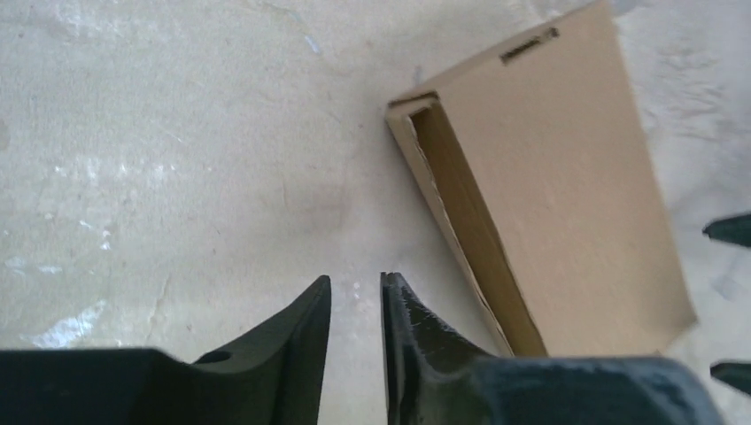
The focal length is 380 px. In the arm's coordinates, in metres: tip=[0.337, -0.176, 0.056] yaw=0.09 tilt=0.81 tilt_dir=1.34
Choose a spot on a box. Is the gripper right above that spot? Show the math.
Box: at (517, 132)
Spot straight below the gripper: (336, 257)
Gap right in the picture ~ 0.061 m
Gap up in the picture ~ 0.058 m
Picture right, in the arm's axes = (cos(yaw), sin(yaw)) = (cos(0.09), sin(0.09)) = (0.996, 0.090)
Picture up, in the arm's axes = (-sin(yaw), cos(yaw)) = (-0.090, 0.996)
Move = gap right * picture right + gap up * picture up = 0.061 * (0.996, 0.090) + 0.058 * (-0.090, 0.996) = (0.056, 0.063) m
Target = tip + move = (0.337, -0.176) + (0.056, 0.063) = (0.393, -0.113) m
Distance to move = sqrt(0.056**2 + 0.063**2) = 0.084 m
Lined up (within 0.02 m)? 0.084 >= 0.02, so no
